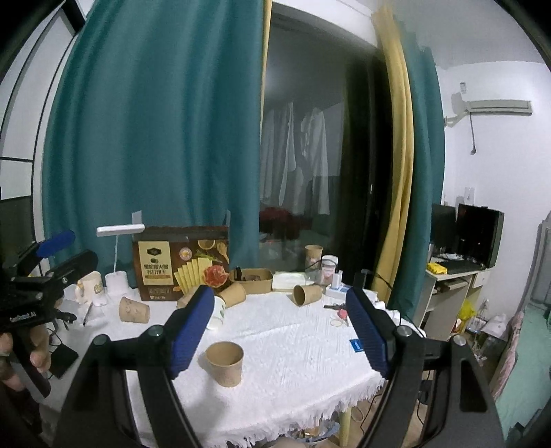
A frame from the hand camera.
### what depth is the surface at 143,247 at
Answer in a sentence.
Its depth is about 58.9 cm.

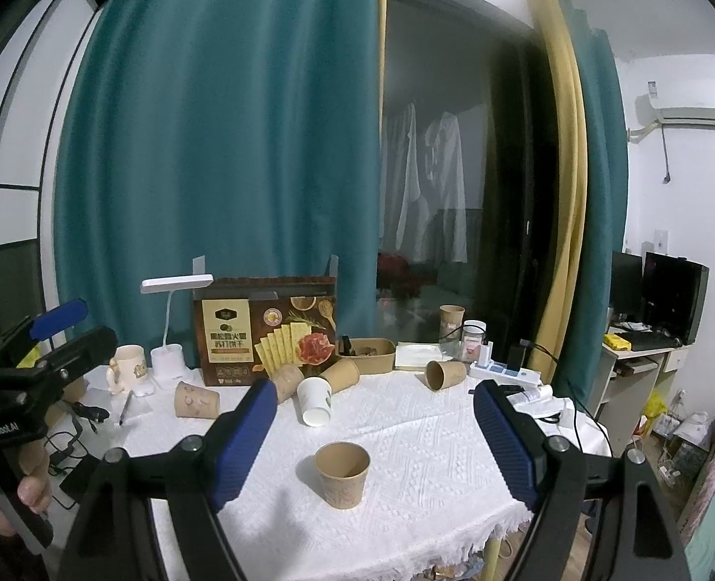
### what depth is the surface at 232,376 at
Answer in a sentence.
Its depth is about 66.3 cm.

